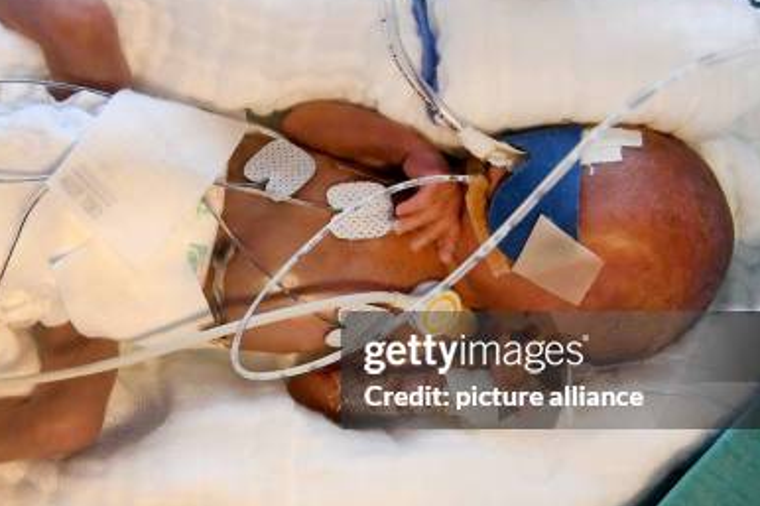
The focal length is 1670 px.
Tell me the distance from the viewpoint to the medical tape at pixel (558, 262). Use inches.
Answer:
~19.9 inches
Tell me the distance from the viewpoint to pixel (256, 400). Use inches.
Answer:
~21.8 inches
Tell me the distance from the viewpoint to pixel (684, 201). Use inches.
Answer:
~19.7 inches
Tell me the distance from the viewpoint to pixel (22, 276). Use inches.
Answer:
~20.9 inches
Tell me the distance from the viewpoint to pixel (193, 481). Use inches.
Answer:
~21.3 inches
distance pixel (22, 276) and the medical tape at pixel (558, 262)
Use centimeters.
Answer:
~16.7 centimeters
